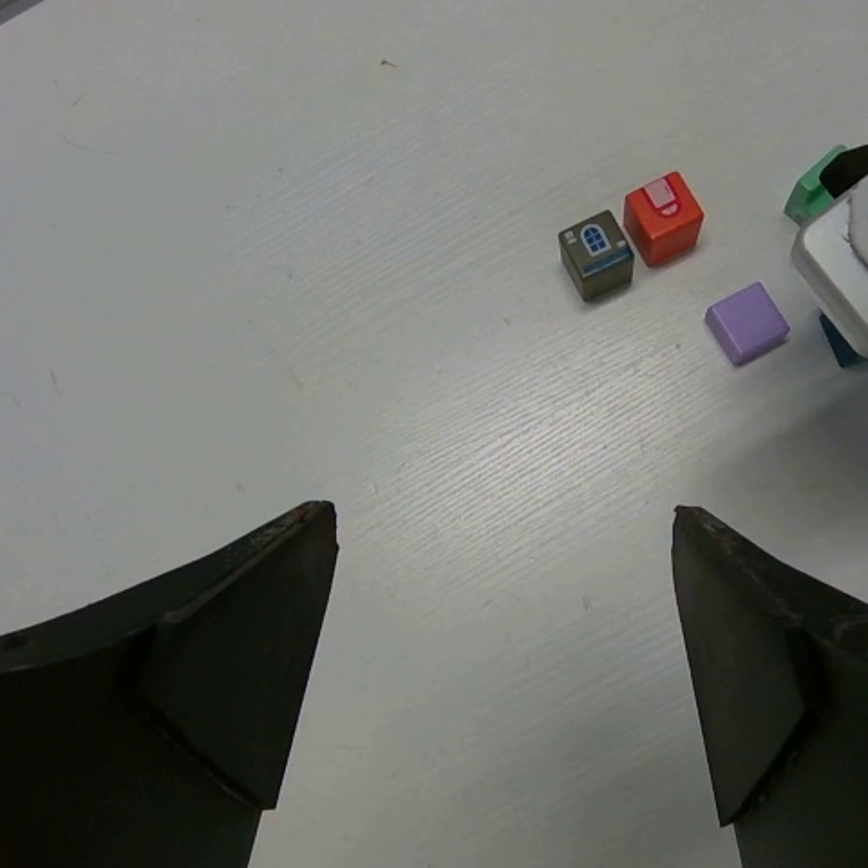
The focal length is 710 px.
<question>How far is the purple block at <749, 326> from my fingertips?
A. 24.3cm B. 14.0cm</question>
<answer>A</answer>
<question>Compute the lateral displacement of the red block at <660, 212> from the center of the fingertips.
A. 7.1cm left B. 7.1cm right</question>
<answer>B</answer>
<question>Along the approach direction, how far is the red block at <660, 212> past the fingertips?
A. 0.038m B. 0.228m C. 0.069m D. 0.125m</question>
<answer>B</answer>
